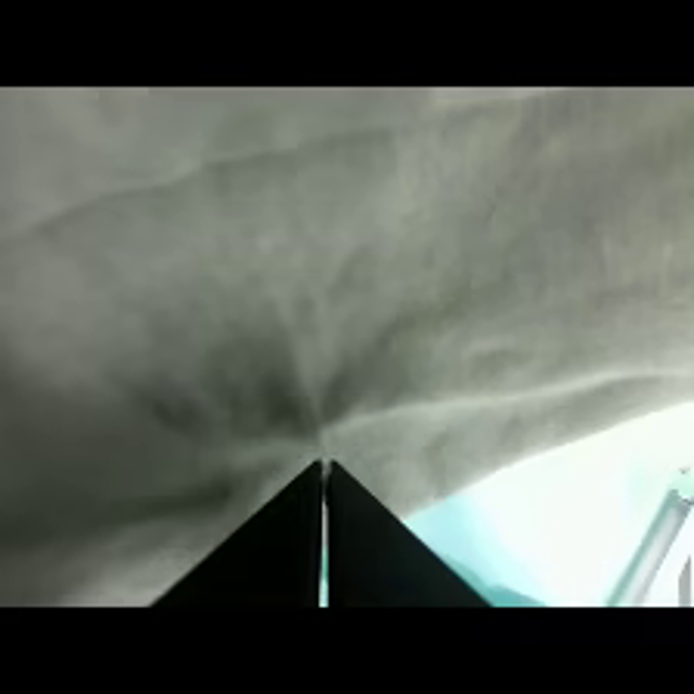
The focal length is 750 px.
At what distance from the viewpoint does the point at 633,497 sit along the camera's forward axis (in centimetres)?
44.4

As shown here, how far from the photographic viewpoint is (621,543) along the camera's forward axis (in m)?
0.444

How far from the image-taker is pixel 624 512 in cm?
43.6

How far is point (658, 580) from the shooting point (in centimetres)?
50.0

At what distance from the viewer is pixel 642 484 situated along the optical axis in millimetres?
452

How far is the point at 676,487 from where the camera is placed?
0.515 meters

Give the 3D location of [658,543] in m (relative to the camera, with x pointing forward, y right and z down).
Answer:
(0.506, 0.228, 0.126)

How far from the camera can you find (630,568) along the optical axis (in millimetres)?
466

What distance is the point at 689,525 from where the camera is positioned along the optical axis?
523 mm

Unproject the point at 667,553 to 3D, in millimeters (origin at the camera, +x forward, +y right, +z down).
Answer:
(505, 233, 132)

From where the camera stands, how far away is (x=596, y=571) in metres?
0.420
